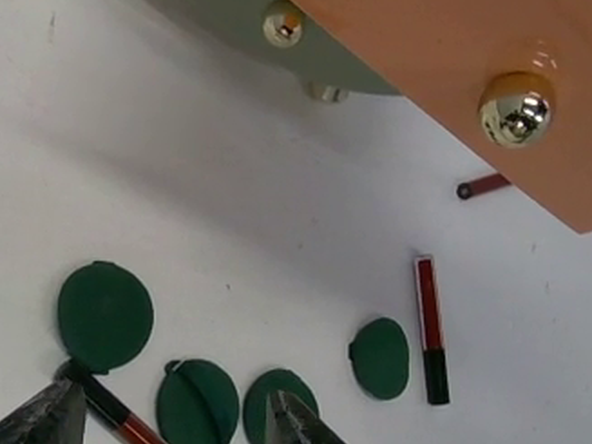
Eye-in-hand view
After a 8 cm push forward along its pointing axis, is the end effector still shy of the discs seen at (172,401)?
yes
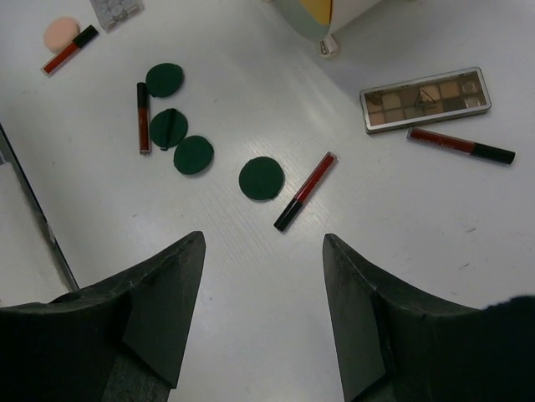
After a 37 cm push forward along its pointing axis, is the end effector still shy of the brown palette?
no
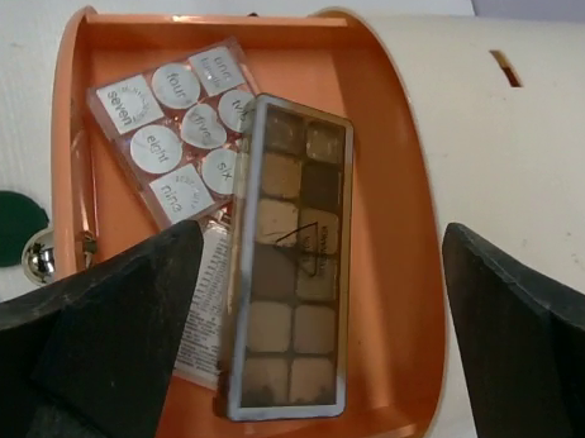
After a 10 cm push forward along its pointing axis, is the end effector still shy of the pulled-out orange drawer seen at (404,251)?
no
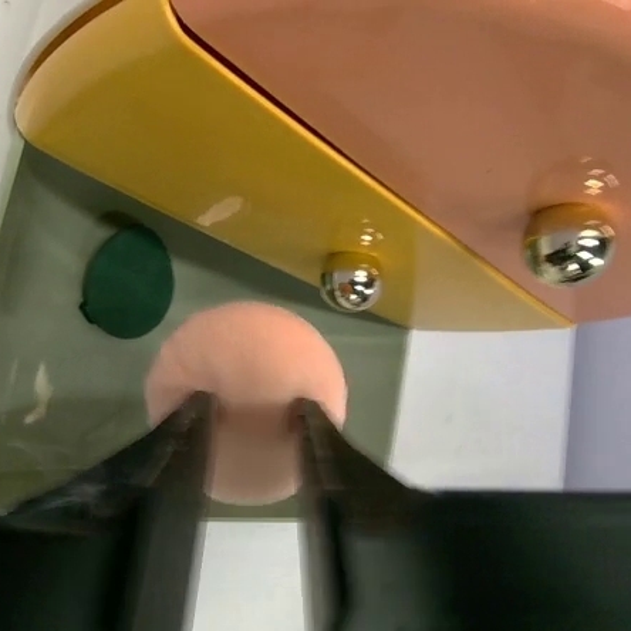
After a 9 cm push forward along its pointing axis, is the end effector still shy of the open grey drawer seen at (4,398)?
no
